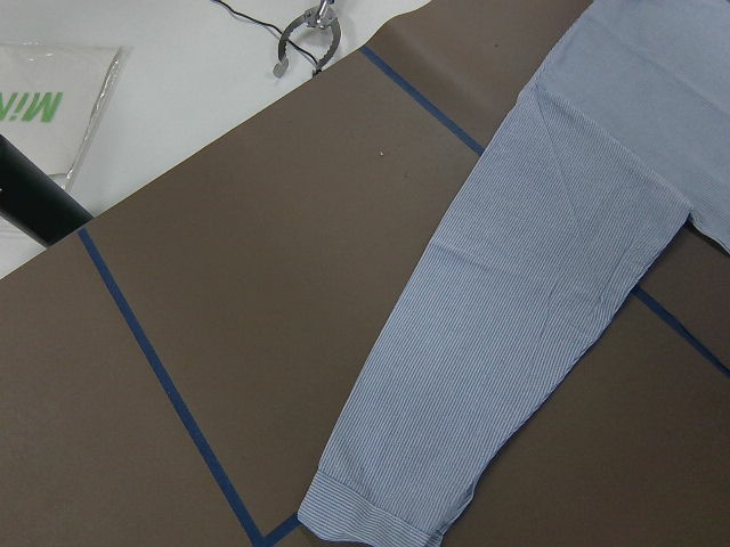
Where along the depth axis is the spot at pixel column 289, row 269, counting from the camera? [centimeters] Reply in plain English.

Around 54.6 cm.

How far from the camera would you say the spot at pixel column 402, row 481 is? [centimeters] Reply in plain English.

It's about 44.6 cm away.

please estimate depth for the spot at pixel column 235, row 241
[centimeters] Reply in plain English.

Approximately 56.8 cm.

